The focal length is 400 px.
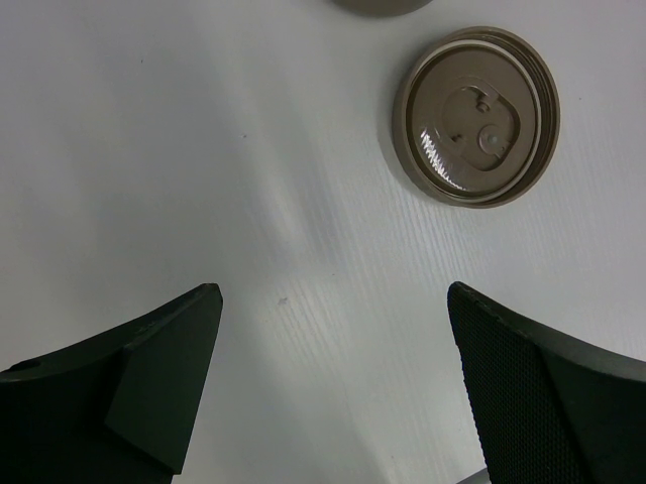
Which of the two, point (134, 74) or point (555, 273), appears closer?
point (134, 74)

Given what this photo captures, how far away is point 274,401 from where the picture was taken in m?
0.26

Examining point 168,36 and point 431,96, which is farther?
point 431,96

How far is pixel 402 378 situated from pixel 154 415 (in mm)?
216

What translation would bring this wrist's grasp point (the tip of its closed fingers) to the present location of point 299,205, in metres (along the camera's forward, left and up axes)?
(0.103, 0.019, 0.043)

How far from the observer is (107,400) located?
0.254ft

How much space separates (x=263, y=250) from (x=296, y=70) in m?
0.11

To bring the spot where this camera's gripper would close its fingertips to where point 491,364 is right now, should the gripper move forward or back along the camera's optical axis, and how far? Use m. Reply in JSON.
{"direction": "back", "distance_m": 0.041}

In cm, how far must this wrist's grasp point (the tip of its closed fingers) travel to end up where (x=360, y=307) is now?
12.4

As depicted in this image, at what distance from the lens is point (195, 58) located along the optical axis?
0.23m

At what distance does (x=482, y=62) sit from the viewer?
26.0cm

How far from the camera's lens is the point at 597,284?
1.021ft

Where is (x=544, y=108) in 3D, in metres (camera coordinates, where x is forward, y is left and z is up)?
(0.272, -0.151, 0.093)

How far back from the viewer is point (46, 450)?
64 mm

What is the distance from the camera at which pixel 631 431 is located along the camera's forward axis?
0.187 ft

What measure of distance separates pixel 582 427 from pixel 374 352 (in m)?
0.21

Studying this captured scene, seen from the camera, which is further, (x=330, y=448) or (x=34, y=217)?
(x=330, y=448)

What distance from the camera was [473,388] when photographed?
0.12 m

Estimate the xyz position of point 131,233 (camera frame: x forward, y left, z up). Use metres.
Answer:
(0.232, 0.116, 0.005)

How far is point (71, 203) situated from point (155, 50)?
0.10 meters

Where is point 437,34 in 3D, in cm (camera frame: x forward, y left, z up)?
(25.9, -7.3, 13.8)

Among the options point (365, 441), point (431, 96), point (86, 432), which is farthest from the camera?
point (365, 441)

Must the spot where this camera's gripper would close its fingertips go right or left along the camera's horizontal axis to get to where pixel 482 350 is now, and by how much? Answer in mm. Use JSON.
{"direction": "right", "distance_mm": 44}

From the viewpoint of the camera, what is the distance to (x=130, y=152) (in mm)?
227

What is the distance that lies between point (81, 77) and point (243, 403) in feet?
0.72

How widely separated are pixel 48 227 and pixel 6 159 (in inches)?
1.63

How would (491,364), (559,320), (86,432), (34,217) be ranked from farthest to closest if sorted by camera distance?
(559,320), (34,217), (491,364), (86,432)
